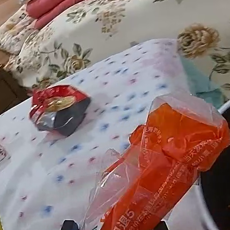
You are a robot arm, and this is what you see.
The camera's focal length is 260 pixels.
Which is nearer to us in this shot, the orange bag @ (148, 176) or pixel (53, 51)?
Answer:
the orange bag @ (148, 176)
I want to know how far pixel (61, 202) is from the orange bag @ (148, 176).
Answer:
about 5.2 inches
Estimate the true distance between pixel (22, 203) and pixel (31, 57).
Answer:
about 49.1 inches
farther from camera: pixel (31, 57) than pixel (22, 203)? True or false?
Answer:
true
